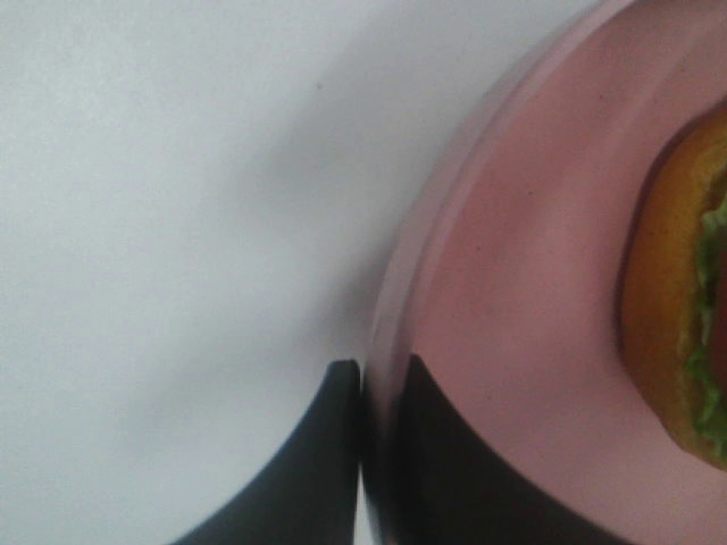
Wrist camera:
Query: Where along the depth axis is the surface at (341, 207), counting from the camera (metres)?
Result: Around 0.166m.
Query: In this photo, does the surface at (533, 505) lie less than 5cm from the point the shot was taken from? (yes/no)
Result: no
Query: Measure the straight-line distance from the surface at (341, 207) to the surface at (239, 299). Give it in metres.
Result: Straight line: 0.041m.
